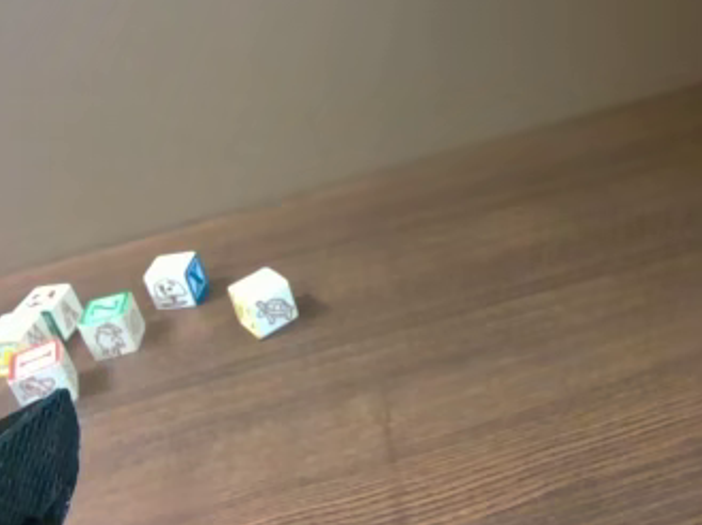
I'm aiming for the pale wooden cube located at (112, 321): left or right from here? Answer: left
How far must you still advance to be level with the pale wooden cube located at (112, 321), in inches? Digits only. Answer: 11.7
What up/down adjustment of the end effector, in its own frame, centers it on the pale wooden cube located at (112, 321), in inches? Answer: 7.9 down
